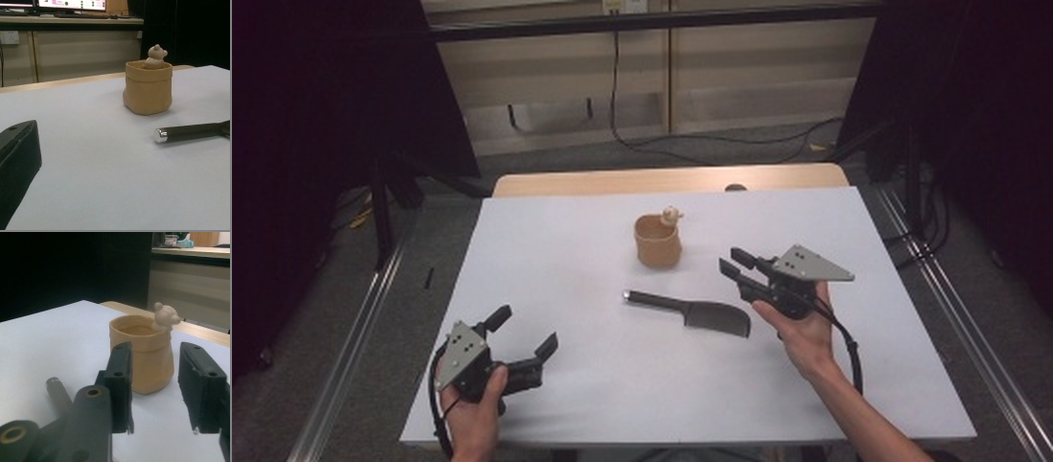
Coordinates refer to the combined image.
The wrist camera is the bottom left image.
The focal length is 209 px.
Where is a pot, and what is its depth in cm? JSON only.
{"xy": [143, 355], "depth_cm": 23.3}
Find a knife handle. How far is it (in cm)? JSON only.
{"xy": [60, 398], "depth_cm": 22.7}
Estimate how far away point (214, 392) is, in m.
0.071
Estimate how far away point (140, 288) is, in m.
1.347
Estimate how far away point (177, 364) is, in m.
0.317
